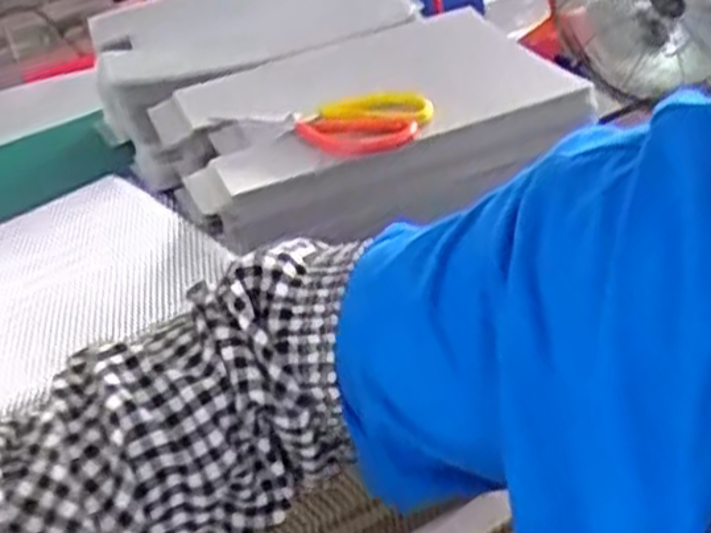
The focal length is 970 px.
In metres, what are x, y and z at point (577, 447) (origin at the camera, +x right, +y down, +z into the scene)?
(0.065, 0.053, 0.282)

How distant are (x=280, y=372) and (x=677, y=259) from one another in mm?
173

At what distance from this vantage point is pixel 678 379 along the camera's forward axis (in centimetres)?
25.8

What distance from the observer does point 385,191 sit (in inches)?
30.44

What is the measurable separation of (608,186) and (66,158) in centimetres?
92.1

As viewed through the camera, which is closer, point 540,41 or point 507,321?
point 507,321

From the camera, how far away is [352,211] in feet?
2.529

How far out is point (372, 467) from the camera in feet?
1.225

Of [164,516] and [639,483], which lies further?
[164,516]

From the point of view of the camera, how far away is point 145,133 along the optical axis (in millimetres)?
934

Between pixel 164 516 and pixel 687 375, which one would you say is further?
pixel 164 516

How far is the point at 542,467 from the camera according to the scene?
0.966 feet

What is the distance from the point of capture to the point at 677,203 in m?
0.266

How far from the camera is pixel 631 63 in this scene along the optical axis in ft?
5.768

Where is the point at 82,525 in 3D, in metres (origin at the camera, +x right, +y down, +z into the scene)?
(-0.093, 0.088, 0.330)

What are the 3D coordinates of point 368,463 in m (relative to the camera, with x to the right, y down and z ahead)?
(0.005, 0.076, 0.374)

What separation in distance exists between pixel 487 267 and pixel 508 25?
2335mm

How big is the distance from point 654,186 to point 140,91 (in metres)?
0.693

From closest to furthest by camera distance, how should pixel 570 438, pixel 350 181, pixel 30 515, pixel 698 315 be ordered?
pixel 698 315
pixel 570 438
pixel 30 515
pixel 350 181

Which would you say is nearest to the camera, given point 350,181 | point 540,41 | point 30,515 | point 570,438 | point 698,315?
point 698,315

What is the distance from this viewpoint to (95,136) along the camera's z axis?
1081 millimetres

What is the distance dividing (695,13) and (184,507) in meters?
1.667

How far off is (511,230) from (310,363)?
0.107 metres
